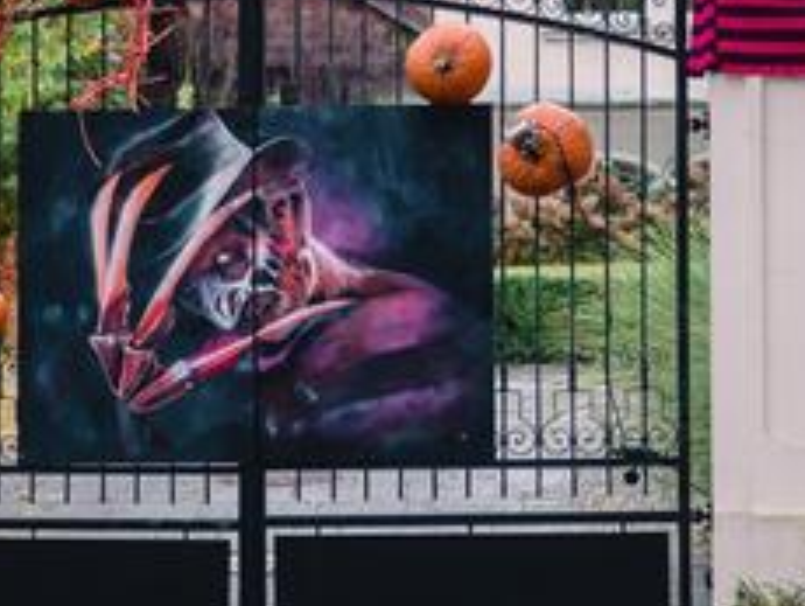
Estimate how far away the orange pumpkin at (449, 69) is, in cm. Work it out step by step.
Opposite edges: (404, 63), (494, 63)
Real span ≈ 32.1 cm
Apparent span = 494 - 404 = 90 px
Focal length ≈ 3630 px
Depth = focal length · real span / apparent span = 3630 · 32.1 / 90 = 1294.7 cm
